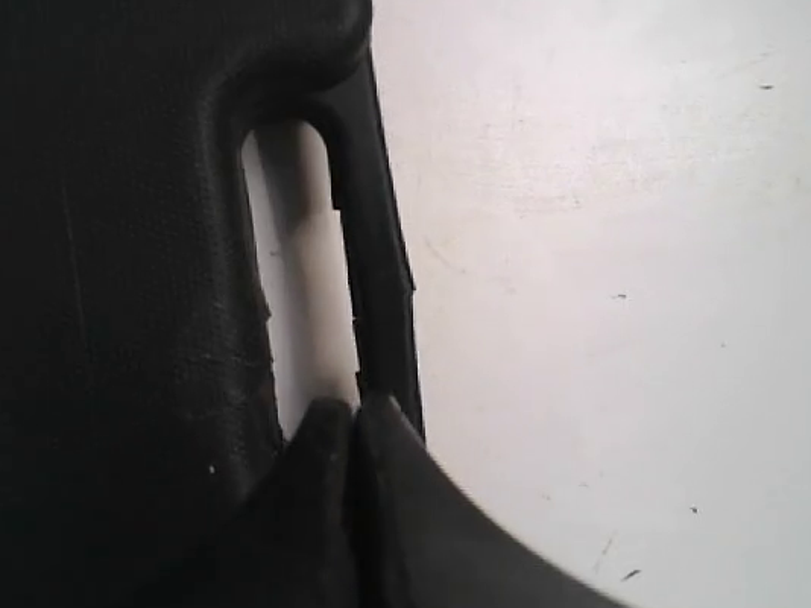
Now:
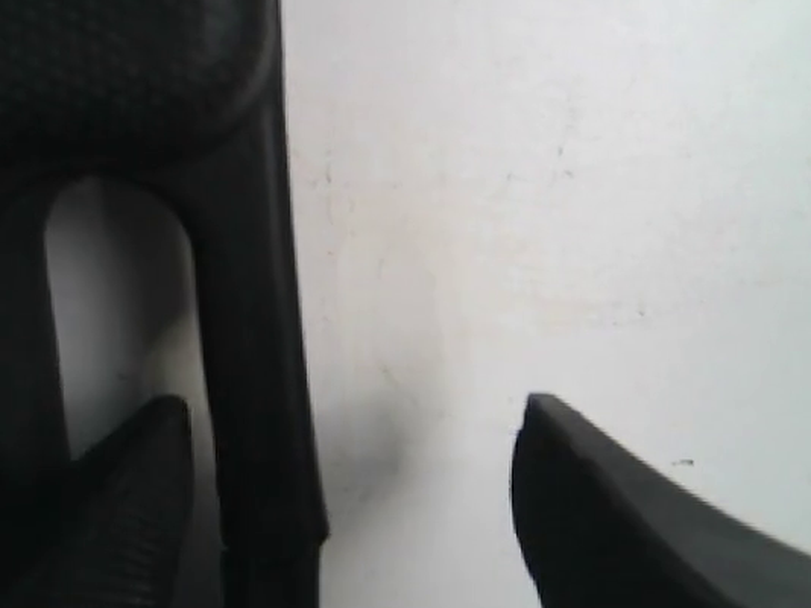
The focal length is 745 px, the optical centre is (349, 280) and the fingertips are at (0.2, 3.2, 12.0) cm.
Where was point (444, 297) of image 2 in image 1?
[457, 197]
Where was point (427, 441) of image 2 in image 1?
[457, 289]
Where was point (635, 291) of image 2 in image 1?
[571, 188]
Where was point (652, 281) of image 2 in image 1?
[580, 183]
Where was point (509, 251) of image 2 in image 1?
[492, 168]
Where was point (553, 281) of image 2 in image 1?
[521, 185]
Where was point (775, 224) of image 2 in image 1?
[647, 145]
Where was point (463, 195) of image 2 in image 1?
[461, 137]
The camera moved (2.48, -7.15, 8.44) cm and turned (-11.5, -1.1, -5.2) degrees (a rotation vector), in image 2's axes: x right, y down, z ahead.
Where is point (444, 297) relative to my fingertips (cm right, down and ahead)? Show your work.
Match in image 1: (457, 197)
Lens distortion: small
Corrected for the turn = (457, 197) rotated by (11.5, 1.1, 5.2) degrees = (491, 51)
Disparity in y = 51 - 297 = -246 px
Pixels from centre = 51 - 280 = -229 px
Depth = (focal length * move down - pixels from centre * move ahead) / disparity = (745 * (-7.15) - (-229) * 8.44) / (-246) = (-5326.75 - (-1932.76)) / (-246) = -3393.99 / (-246) = 13.8 cm
Right of the camera = (x - centre x) * depth / focal length = (444 - 349) * 13.8 / 745 = 1.8 cm
Down from the camera = (y - centre y) * depth / focal length = (297 - 280) * 13.8 / 745 = 0.3 cm
From the fingertips = (right, down, depth) - fingertips = (1.8, 0.3, 13.8) - (0.2, 3.2, 12.0) = (1.6, -2.9, 1.8) cm
If I closed now, would that point be between the fingertips? no
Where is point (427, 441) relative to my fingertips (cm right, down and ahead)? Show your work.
Match in image 1: (457, 289)
Lens distortion: small
Corrected for the turn = (457, 289) rotated by (11.5, 1.1, 5.2) degrees = (479, 149)
Disparity in y = 149 - 441 = -292 px
Pixels from centre = 149 - 280 = -131 px
Depth = (focal length * move down - pixels from centre * move ahead) / disparity = (745 * (-7.15) - (-131) * 8.44) / (-292) = (-5326.75 - (-1105.64)) / (-292) = -4221.11 / (-292) = 14.5 cm
Right of the camera = (x - centre x) * depth / focal length = (427 - 349) * 14.5 / 745 = 1.5 cm
Down from the camera = (y - centre y) * depth / focal length = (441 - 280) * 14.5 / 745 = 3.1 cm
From the fingertips = (right, down, depth) - fingertips = (1.5, 3.1, 14.5) - (0.2, 3.2, 12.0) = (1.3, -0.1, 2.5) cm
If I closed now, would that point be between the fingertips? no
